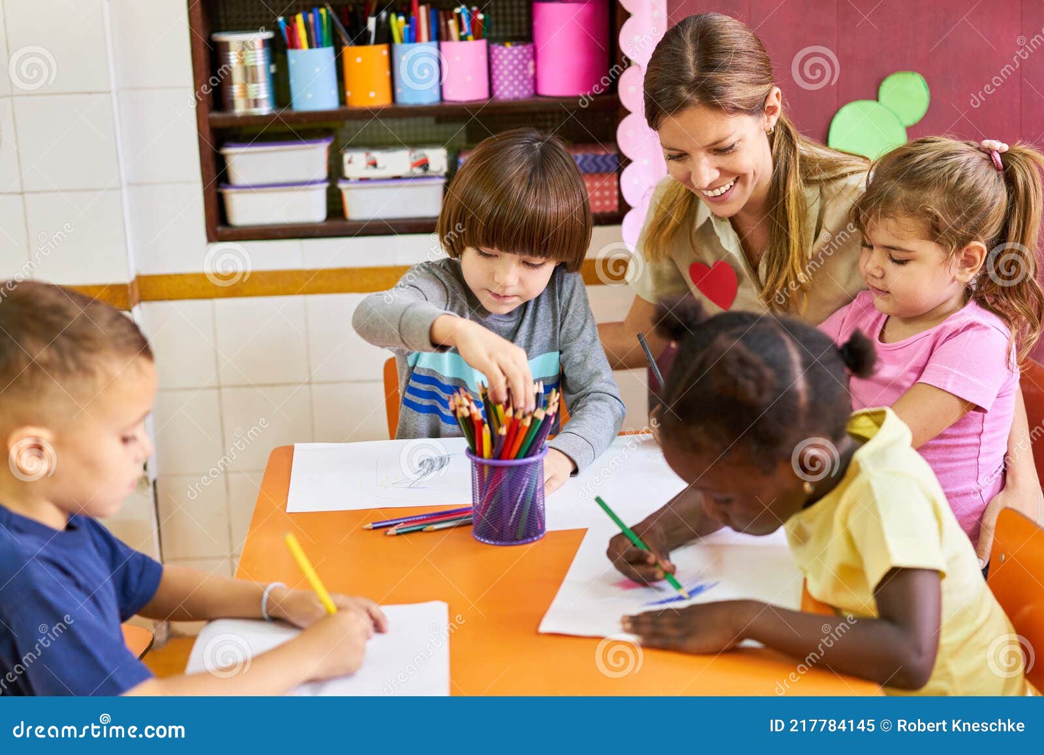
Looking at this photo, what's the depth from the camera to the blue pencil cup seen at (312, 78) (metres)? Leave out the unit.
2.86

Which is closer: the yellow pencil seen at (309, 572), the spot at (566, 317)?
yellow pencil seen at (309, 572)

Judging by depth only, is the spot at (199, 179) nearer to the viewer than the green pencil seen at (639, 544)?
no

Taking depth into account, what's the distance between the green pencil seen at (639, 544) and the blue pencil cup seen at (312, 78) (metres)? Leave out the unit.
1.57

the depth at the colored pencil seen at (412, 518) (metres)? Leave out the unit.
1.73

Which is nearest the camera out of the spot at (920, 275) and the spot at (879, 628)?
spot at (879, 628)

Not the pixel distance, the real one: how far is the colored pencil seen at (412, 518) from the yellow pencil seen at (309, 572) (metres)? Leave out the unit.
0.39

